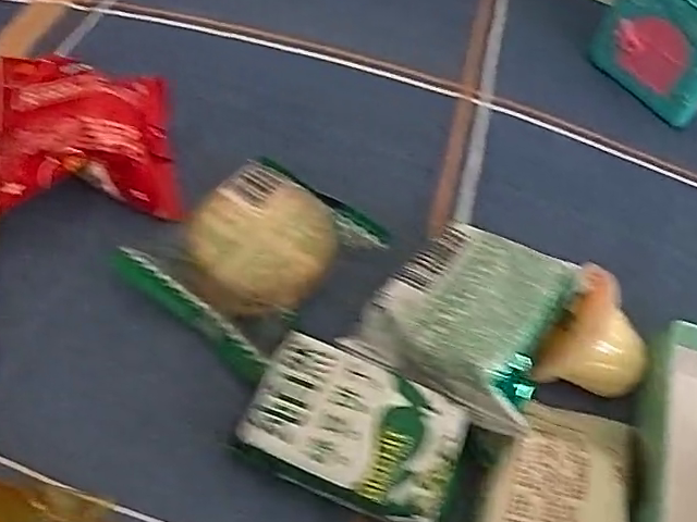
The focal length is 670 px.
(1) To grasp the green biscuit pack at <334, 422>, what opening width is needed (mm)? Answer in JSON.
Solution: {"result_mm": 43}
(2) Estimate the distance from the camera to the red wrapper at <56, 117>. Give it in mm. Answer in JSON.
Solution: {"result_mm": 214}
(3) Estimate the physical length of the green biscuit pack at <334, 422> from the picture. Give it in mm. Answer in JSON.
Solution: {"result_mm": 65}
